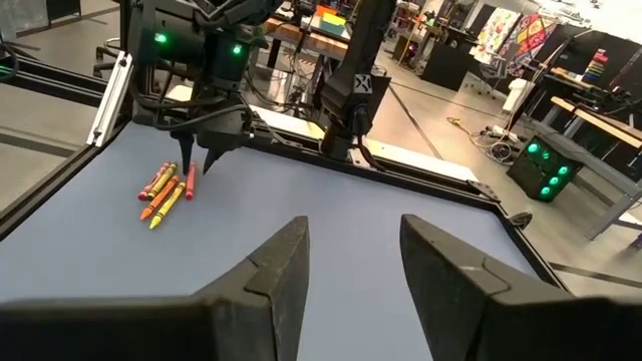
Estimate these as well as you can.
Best lateral move for the gripper to clear the yellow crayon at column 179, row 189: right.
Relative to the gripper's fingertips, the closer of the red crayon at column 193, row 163 and the orange crayon at column 150, row 209 is the orange crayon.
